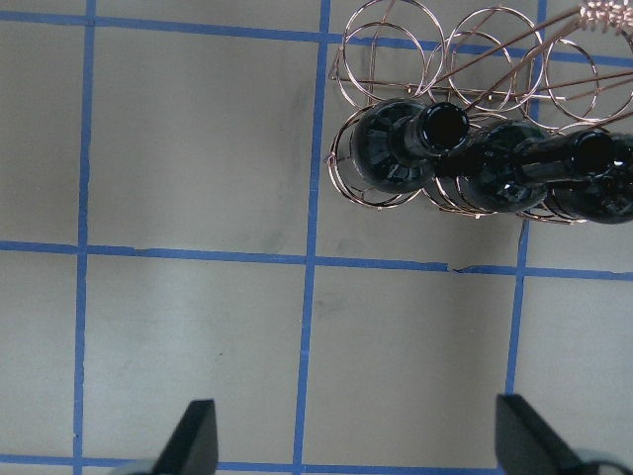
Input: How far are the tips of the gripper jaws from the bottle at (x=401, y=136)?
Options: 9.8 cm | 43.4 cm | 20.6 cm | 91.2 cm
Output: 20.6 cm
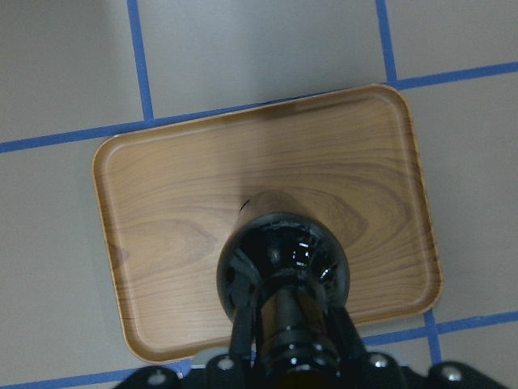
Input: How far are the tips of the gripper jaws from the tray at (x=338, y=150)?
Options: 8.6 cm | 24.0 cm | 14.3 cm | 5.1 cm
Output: 24.0 cm
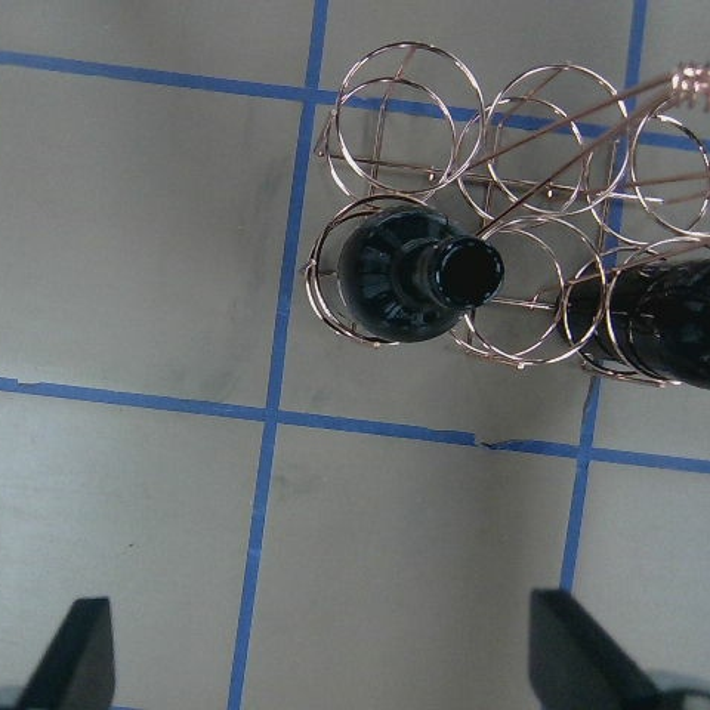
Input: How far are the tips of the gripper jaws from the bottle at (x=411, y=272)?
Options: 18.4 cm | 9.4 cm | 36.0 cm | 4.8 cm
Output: 18.4 cm
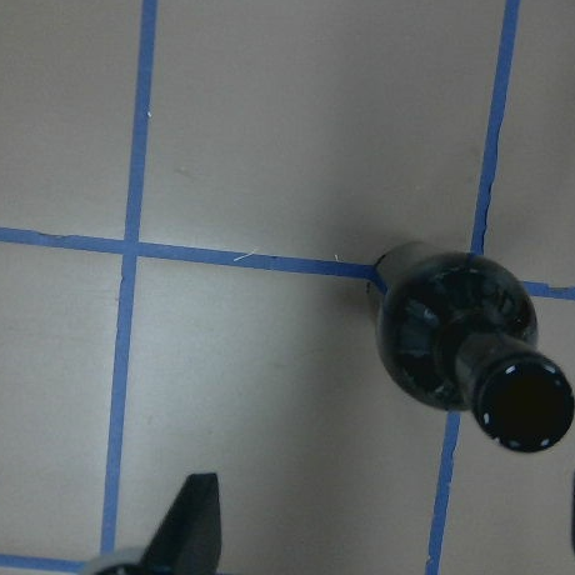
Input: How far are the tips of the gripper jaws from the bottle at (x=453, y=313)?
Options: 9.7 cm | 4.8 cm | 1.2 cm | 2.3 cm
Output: 9.7 cm
